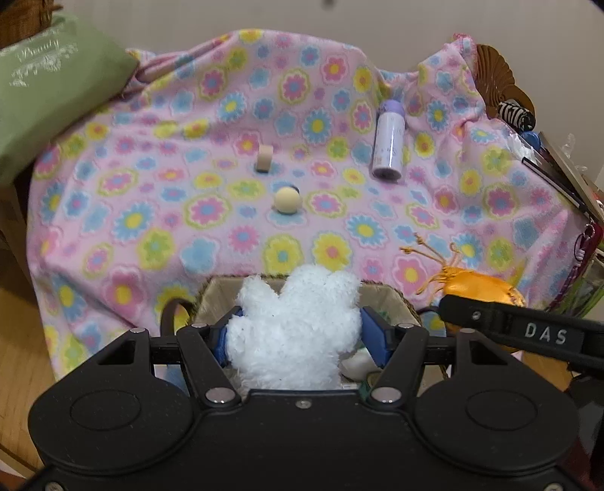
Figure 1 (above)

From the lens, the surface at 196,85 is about 500 mm away.
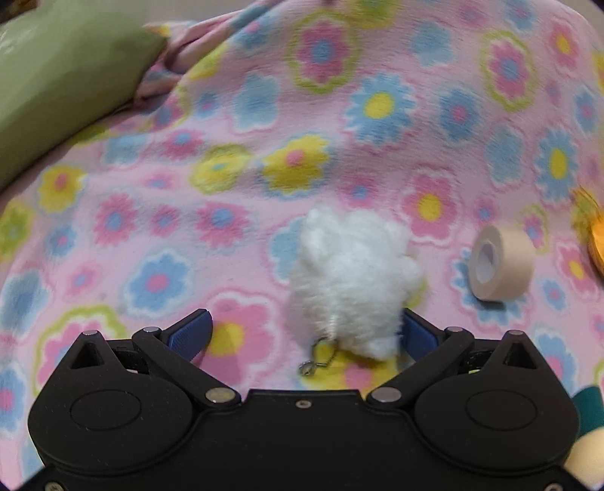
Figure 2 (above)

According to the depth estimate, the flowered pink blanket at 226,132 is 245 mm from the camera.
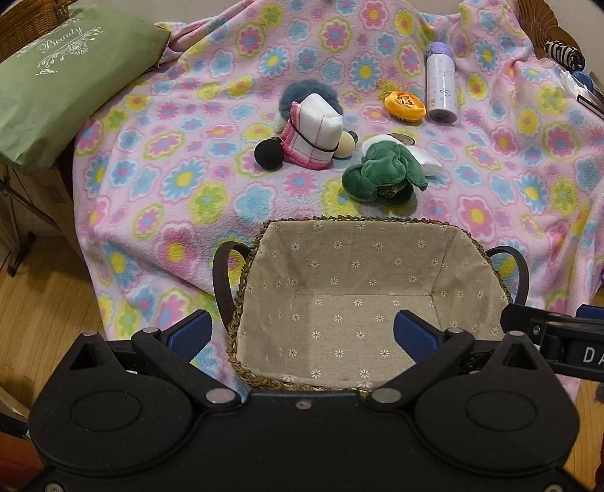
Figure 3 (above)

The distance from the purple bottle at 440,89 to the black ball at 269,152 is 377 mm.
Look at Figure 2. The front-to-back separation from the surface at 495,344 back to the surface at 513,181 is 118 mm.
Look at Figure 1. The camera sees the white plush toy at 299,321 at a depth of 120 mm.
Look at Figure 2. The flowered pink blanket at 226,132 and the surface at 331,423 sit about 256 mm from each other.
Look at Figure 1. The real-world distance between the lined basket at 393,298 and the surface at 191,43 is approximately 678 mm.
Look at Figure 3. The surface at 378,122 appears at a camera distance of 467 mm.
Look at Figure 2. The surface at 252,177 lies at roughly 220 mm from the camera.
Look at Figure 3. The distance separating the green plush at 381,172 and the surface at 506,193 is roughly 227 mm.
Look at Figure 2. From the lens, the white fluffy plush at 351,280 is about 110 mm away.
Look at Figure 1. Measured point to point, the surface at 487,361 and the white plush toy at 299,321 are 79 mm apart.
